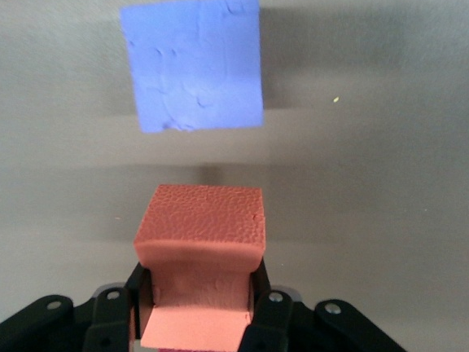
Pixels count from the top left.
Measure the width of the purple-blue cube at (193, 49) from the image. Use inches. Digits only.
2.4
